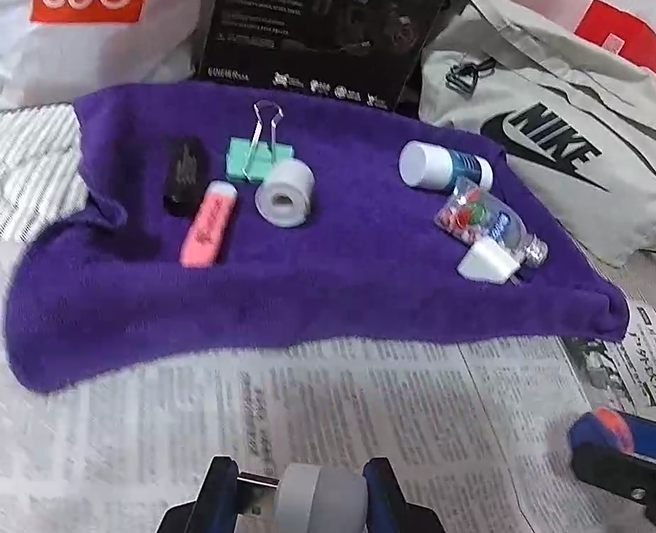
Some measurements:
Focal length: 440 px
If I'm looking through this camera, how far away is pixel (154, 158)? Reply in plain English.
Roughly 27 cm.

If I'm looking through this camera, how far away is pixel (520, 381)? Reply in plain English.
Roughly 23 cm.

If I'm looking through this camera, how far away is pixel (220, 18)? Reply in plain English.
Roughly 36 cm.

If I'm looking through this camera, how far away is pixel (32, 76)? Reply in plain English.
Roughly 28 cm.

